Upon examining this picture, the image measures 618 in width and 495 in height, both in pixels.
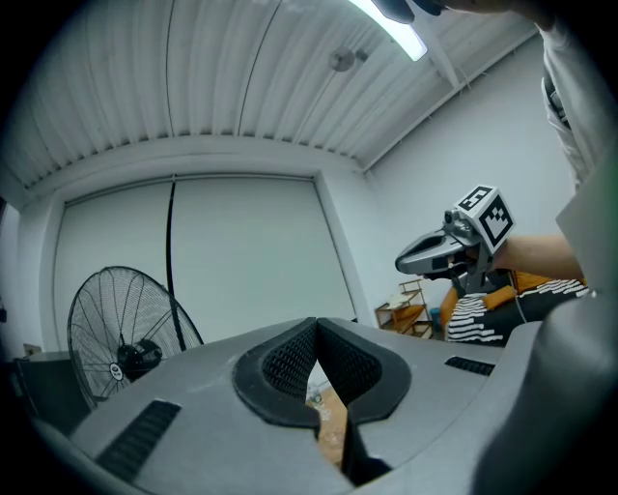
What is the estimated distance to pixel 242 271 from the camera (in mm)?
1221

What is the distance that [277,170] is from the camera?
165.1 cm

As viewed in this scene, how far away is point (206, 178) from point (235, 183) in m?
0.327

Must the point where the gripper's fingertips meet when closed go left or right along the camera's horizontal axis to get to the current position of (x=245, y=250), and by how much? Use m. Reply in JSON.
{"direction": "left", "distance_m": 0.628}

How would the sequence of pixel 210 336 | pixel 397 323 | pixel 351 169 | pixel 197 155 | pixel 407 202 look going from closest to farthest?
pixel 210 336, pixel 197 155, pixel 397 323, pixel 407 202, pixel 351 169

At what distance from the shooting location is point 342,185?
76.68 inches

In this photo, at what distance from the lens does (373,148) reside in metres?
1.952

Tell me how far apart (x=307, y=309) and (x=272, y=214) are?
1067 mm

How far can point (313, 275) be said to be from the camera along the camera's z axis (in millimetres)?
1532

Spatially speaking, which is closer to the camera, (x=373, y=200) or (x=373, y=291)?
(x=373, y=291)

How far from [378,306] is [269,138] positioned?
2.375 meters

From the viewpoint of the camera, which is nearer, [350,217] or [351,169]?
[350,217]

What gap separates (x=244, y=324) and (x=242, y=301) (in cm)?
19.9

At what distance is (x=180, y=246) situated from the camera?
1.017 meters

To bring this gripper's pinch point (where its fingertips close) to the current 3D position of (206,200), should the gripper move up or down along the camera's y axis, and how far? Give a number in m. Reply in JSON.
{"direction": "up", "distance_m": 0.514}

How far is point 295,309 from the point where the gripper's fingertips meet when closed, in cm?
134.9

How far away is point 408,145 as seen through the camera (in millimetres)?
1641

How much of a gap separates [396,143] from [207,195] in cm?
265.1

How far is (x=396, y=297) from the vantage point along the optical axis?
4.877ft

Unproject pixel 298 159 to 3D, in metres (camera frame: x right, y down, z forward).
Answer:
(-0.167, -1.083, 1.643)

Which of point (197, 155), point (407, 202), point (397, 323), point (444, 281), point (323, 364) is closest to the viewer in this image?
point (323, 364)

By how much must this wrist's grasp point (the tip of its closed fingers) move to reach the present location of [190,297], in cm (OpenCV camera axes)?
(-99.6, 36.0, 83.9)

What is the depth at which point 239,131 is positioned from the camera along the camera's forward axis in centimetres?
125.2

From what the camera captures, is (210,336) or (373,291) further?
(373,291)

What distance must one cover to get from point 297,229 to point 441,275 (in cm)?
149.3

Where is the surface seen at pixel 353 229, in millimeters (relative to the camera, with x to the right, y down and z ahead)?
(510, -207, 1744)

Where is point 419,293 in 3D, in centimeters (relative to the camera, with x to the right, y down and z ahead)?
(144.4, 63.4, 165.9)
